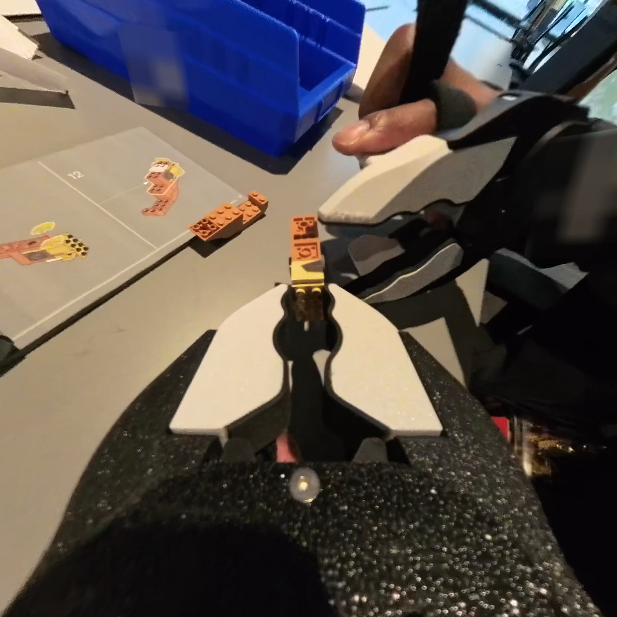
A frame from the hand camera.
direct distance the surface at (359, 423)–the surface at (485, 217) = 14.6 cm
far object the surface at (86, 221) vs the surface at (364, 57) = the surface at (364, 57)
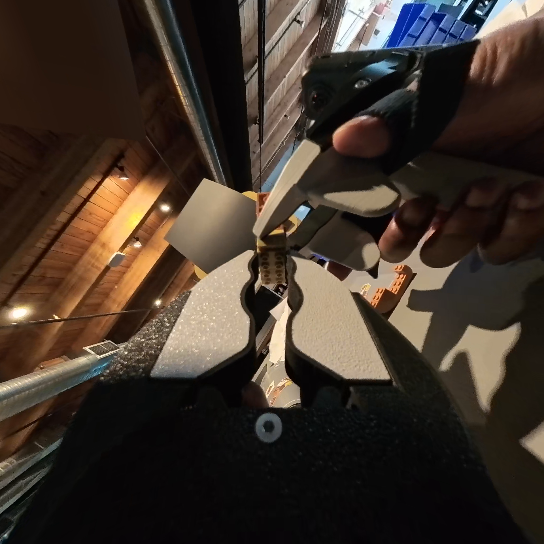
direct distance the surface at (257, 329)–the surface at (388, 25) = 639.9 cm
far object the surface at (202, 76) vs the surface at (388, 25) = the surface at (388, 25)
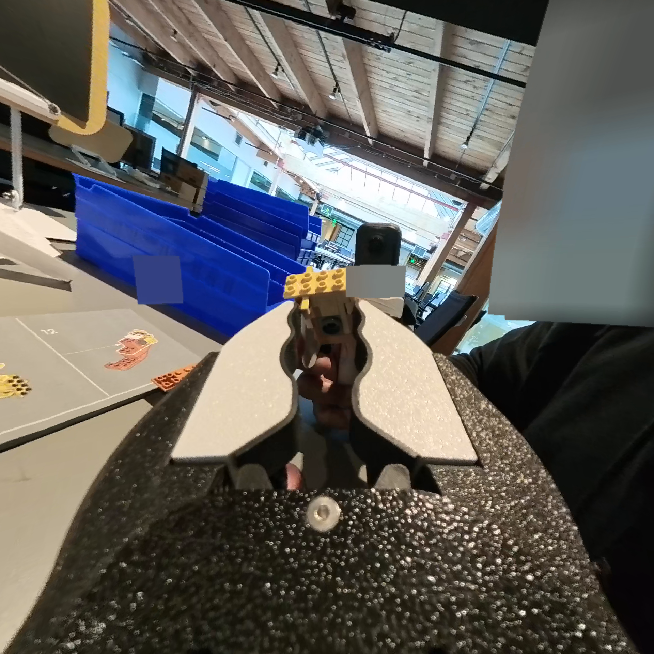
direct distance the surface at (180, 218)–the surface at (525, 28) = 224.4 cm
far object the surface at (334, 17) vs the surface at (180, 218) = the surface at (334, 17)
